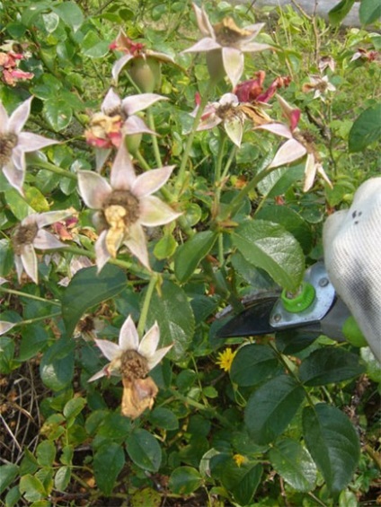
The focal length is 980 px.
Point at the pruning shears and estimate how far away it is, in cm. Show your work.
Pixel: (297, 312)
Endpoints: (218, 330), (344, 305)
Size in the image = sqrt((344 - 218)**2 + (330 - 305)**2) = 128 px
Actual size ~ 8.1 cm
Depth = focal length * actual size / size in the image = 980 * 8.1 / 128 = 62.0 cm
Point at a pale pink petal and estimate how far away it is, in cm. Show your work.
Pixel: (122, 170)
Endpoints: (122, 189), (123, 143)
Size in the image = sqrt((123 - 122)**2 + (189 - 143)**2) = 46 px
Actual size ~ 2.6 cm
Depth = focal length * actual size / size in the image = 980 * 2.6 / 46 = 55.4 cm
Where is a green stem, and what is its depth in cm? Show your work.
Pixel: (191, 136)
Endpoints: (178, 193), (210, 79)
Size in the image = sqrt((210 - 178)**2 + (193 - 79)**2) = 118 px
Actual size ~ 7.2 cm
Depth = focal length * actual size / size in the image = 980 * 7.2 / 118 = 59.8 cm
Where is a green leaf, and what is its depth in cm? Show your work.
Pixel: (332, 444)
Endpoints: (318, 404), (344, 487)
Size in the image = sqrt((344 - 318)**2 + (487 - 404)**2) = 87 px
Actual size ~ 6.0 cm
Depth = focal length * actual size / size in the image = 980 * 6.0 / 87 = 67.6 cm
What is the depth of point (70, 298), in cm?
60.9
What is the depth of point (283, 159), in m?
0.560
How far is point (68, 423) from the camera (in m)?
0.814
